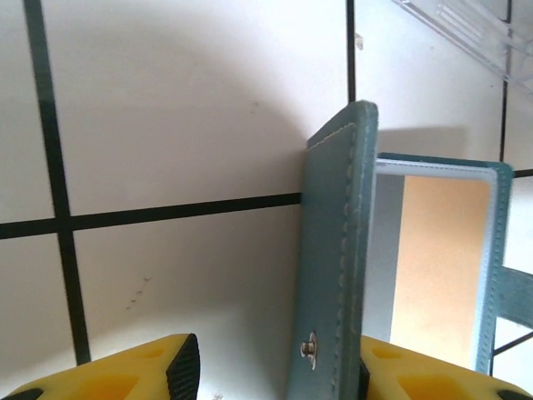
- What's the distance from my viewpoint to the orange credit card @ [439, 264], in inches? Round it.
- 5 in
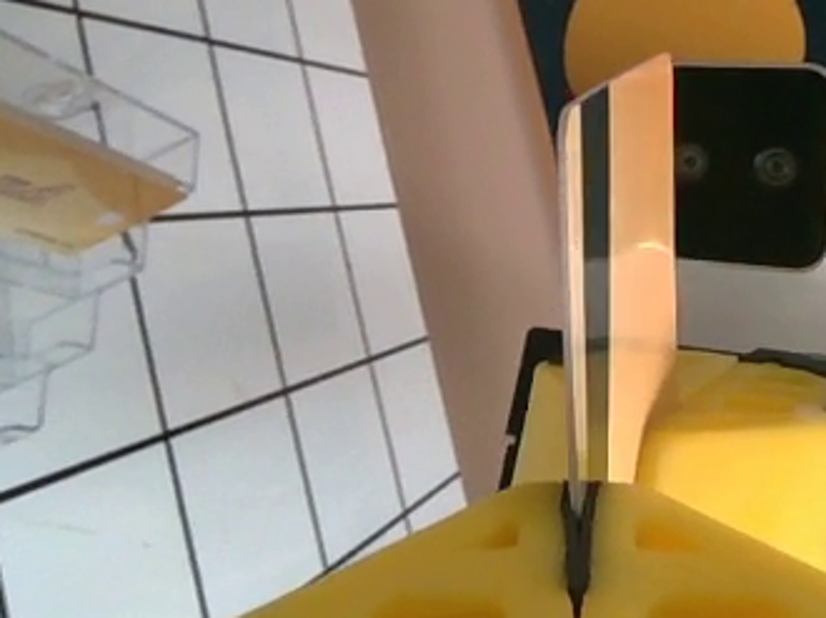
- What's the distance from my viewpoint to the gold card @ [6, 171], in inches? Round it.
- 12 in
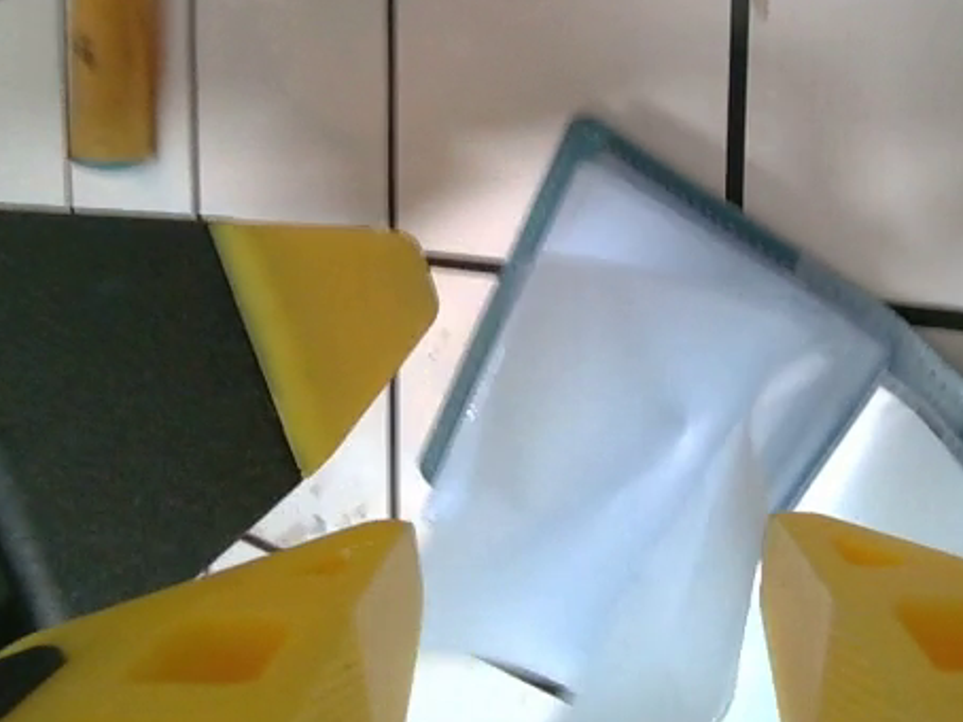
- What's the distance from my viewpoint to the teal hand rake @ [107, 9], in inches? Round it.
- 11 in
